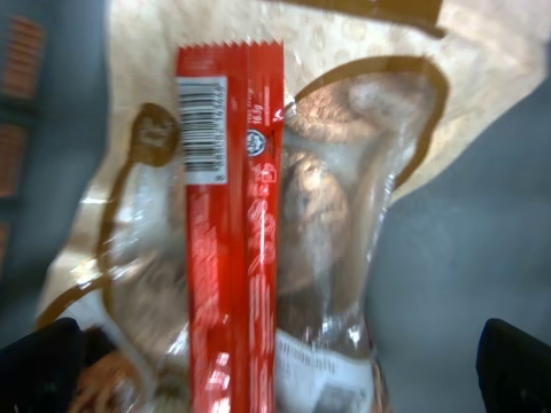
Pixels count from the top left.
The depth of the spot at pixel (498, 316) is 15.2cm.
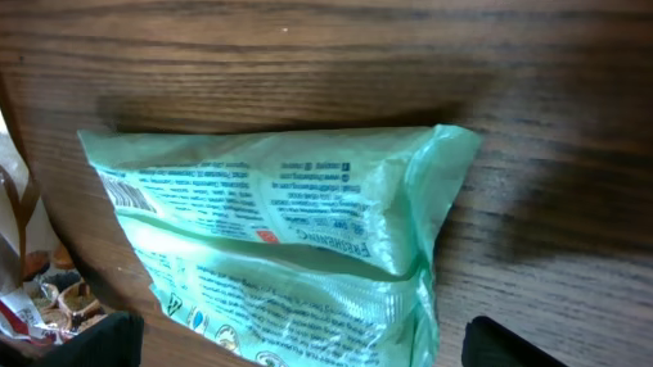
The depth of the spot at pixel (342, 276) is 9.6cm.
